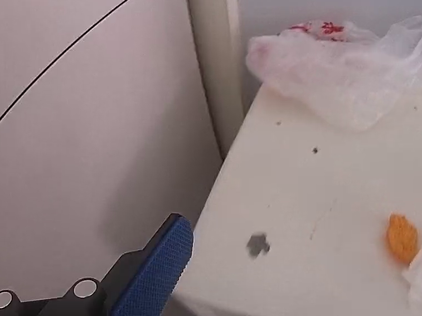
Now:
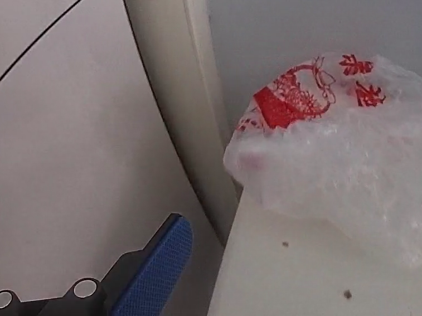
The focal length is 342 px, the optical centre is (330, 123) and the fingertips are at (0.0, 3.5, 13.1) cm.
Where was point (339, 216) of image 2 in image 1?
[313, 100]
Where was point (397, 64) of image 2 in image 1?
[359, 27]
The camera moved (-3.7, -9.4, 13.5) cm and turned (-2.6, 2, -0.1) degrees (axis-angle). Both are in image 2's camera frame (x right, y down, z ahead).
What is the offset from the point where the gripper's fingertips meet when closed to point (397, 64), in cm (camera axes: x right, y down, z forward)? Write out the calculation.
Match in image 1: (359, 27)
Lens distortion: small
Corrected for the turn = (359, 27) rotated by (2.6, -2, 0.1) degrees = (348, 10)
Disparity in y = 10 - 64 = -54 px
Pixels from centre = 10 - 123 = -113 px
Depth = (focal length × move down - pixels from centre × move ahead) / disparity = (342 × (-9.4) - (-113) × 13.5) / (-54) = (-3214.8 - (-1525.5)) / (-54) = -1689.3 / (-54) = 31.3 cm
Right of the camera = (x - centre x) × depth / focal length = (397 - 330) × 31.3 / 342 = 6.1 cm
Down from the camera = (y - centre y) × depth / focal length = (64 - 123) × 31.3 / 342 = -5.4 cm
From the fingertips = (right, down, depth) - fingertips = (6.1, -5.4, 31.3) - (0.0, 3.5, 13.1) = (6.1, -8.9, 18.2) cm
Between the fingers? no
